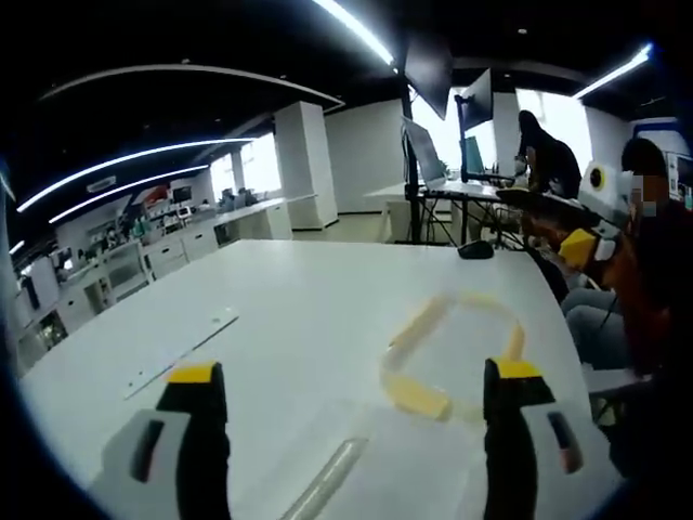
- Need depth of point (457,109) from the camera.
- 1156 millimeters.
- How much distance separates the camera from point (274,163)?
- 4856 millimeters.
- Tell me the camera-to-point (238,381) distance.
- 243 millimeters.
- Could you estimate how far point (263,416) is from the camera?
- 194 millimeters.
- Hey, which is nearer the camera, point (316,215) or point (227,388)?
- Point (227,388).
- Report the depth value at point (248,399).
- 217 millimeters.
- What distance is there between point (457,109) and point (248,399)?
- 1702 millimeters.
